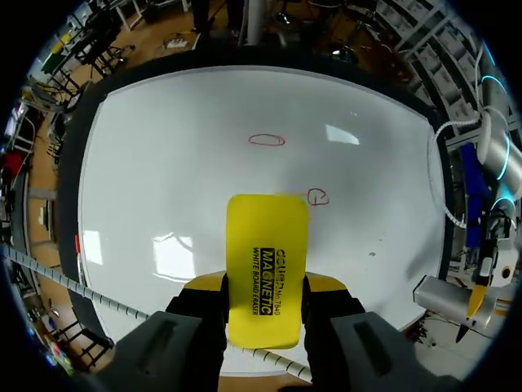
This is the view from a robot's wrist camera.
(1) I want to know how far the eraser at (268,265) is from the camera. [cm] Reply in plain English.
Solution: Depth: 8.9 cm.
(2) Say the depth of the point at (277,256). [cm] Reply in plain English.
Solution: 9.0 cm.
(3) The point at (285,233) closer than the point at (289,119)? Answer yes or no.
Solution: yes
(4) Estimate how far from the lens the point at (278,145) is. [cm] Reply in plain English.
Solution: Roughly 23.7 cm.
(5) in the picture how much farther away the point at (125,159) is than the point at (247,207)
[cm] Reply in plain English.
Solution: The point at (125,159) sits 11.5 cm further back.
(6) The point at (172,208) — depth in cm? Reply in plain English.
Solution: It's about 21.6 cm away.
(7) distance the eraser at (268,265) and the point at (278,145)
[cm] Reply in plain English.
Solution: Around 18.7 cm, point to point.
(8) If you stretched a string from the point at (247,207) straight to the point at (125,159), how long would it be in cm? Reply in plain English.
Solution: Roughly 26.2 cm.
